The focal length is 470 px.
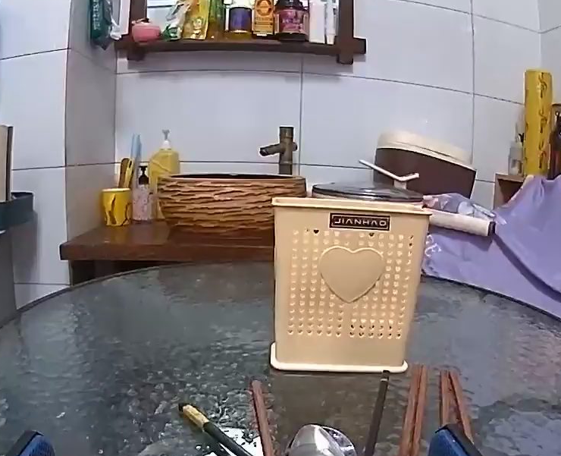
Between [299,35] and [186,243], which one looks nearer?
[186,243]

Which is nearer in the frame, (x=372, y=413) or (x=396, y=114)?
(x=372, y=413)

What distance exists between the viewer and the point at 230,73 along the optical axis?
1429 millimetres

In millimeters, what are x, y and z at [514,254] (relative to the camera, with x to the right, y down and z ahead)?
(527, 44, 955)

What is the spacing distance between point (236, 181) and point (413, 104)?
0.756 meters

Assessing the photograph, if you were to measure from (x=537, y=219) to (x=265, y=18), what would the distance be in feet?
3.172

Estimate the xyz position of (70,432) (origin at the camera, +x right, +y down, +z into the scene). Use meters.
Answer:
(-0.156, 0.148, 0.295)

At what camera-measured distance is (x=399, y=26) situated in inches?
56.30

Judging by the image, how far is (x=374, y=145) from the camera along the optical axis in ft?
4.872

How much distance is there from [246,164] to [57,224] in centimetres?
62.9

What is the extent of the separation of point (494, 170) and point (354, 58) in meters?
0.614

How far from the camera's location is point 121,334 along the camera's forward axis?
494mm

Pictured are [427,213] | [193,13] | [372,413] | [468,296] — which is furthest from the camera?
[193,13]

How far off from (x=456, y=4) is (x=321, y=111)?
64.8 centimetres

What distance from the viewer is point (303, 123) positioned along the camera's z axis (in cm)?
146.4

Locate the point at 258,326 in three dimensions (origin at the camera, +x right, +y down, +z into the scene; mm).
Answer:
(-26, 116, 541)

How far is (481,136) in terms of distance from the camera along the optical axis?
149.7 cm

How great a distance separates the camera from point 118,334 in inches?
19.44

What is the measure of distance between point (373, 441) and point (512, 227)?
911 mm

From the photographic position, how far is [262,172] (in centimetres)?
147.8

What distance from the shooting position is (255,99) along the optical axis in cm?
144.6

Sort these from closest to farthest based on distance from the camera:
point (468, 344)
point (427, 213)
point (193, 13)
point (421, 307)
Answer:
point (427, 213) → point (468, 344) → point (421, 307) → point (193, 13)

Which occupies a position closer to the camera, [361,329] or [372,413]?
[372,413]
